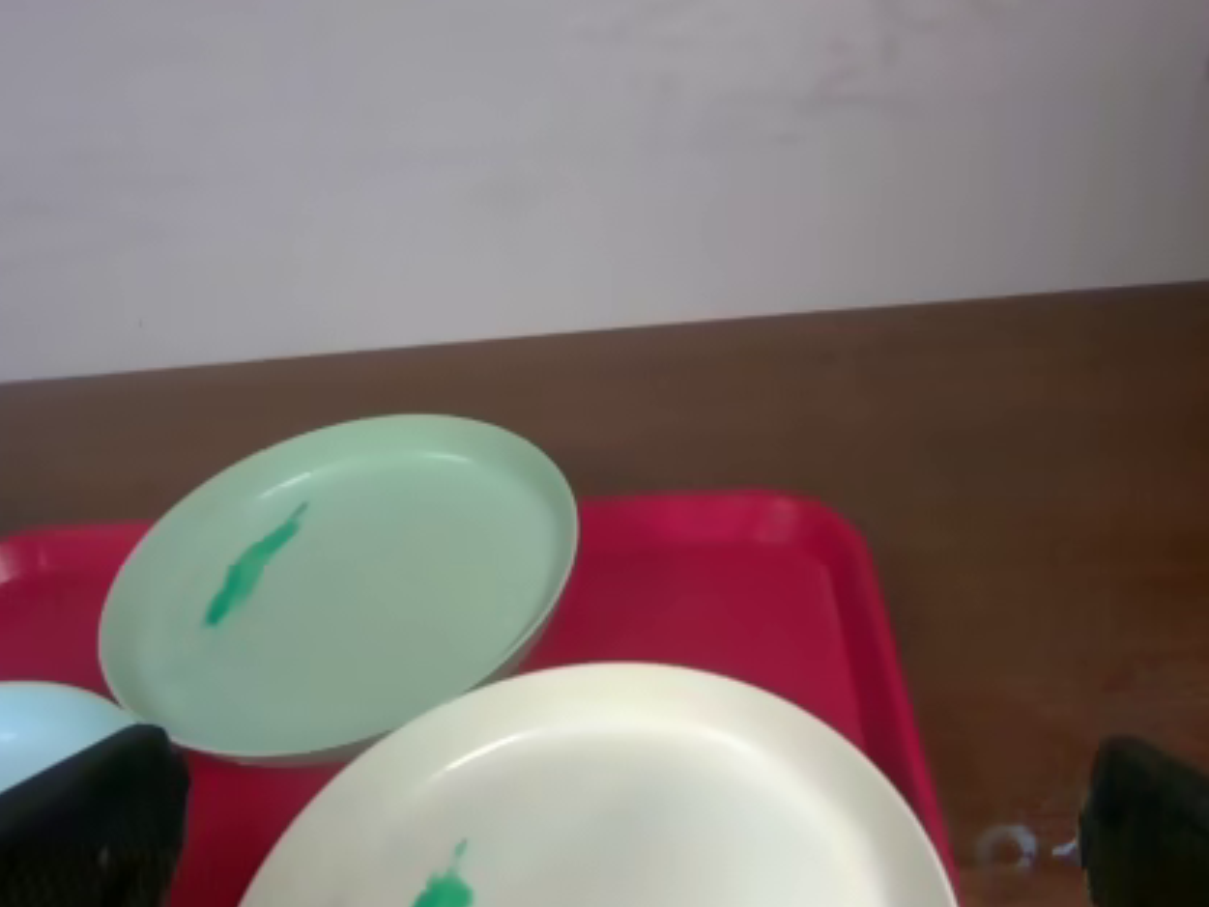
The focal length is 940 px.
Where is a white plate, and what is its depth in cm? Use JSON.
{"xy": [665, 783], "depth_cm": 29.2}
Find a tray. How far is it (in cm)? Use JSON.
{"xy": [705, 581], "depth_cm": 38.5}
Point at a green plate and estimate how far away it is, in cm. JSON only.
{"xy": [349, 583], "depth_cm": 39.4}
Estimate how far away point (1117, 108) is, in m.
0.539
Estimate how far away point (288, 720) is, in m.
0.335
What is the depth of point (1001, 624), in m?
0.348
